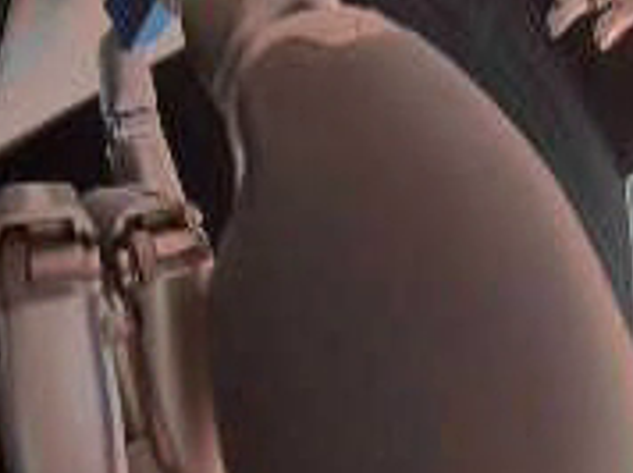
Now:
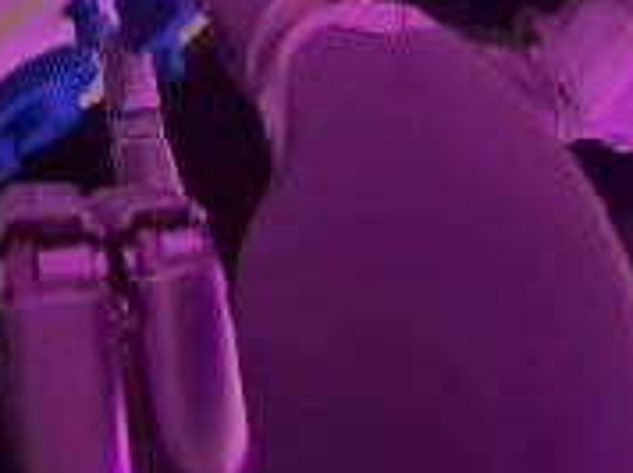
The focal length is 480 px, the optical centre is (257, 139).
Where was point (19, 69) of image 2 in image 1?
out of view
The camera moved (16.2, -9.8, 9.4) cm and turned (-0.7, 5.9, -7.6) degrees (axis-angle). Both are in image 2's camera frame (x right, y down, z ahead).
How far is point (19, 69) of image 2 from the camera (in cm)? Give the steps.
Same point in image 1: out of view, so can't triangulate
Depth by eye: about 18.1 cm
